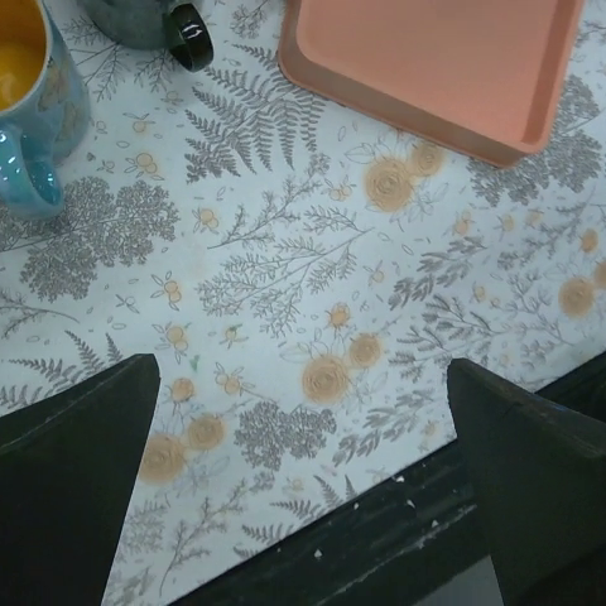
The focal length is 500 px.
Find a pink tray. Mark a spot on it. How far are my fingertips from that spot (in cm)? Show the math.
Where the fingertips would meet: pixel (301, 367), depth ≈ 14.9 cm
Pink tray: pixel (465, 75), depth ≈ 41.1 cm
Ahead = object depth − fingertip depth = 41.1 − 14.9 = 26.2 cm
Right of the fingertips ≈ 13.5 cm
Down from the fingertips ≈ -21.2 cm
Straight-line distance = √(ahead² + right² + down²) = √(26.2² + 13.5² + (-21.2)²) = 36.3 cm
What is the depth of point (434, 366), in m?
0.441
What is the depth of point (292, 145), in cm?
39.1
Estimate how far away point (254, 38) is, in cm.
37.7
